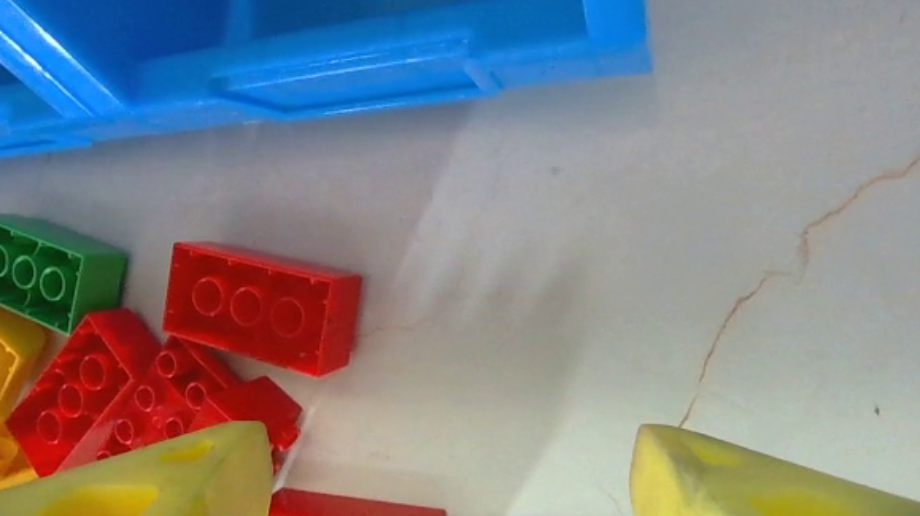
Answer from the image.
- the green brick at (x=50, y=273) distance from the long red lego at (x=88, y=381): 4cm
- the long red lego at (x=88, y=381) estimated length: 7cm
